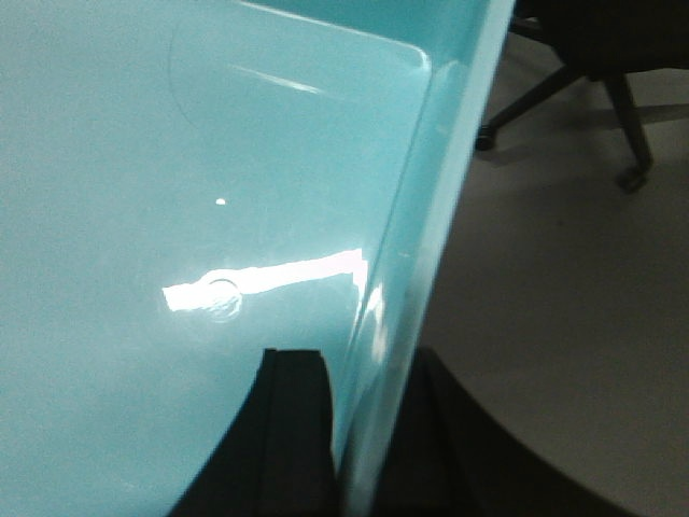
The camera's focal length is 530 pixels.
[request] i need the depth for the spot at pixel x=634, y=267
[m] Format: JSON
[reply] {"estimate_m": 1.235}
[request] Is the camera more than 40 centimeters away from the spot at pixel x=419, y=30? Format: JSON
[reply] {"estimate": false}
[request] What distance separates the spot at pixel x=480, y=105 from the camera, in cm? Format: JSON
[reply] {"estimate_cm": 12.0}
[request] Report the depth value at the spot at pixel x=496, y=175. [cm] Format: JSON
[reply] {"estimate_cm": 130.1}
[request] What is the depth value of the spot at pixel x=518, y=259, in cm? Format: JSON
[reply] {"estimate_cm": 123.4}
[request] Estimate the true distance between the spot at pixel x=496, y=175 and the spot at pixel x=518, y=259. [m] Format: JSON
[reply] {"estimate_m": 0.216}
